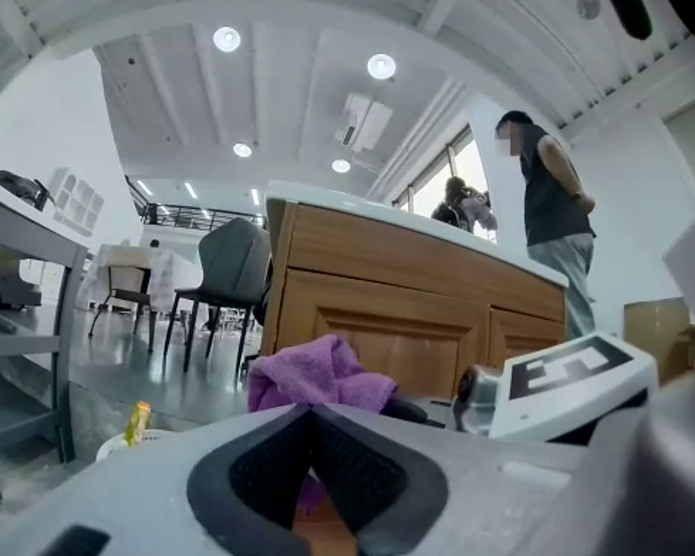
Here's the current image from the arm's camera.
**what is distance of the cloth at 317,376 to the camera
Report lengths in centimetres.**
12.4 cm

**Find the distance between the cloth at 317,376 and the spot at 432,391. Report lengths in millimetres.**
181 mm

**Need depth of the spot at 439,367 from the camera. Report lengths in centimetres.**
24.4 cm

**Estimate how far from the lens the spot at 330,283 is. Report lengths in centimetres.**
21.8 cm

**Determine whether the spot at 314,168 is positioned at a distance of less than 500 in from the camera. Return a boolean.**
true

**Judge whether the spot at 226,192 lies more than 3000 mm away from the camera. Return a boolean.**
true

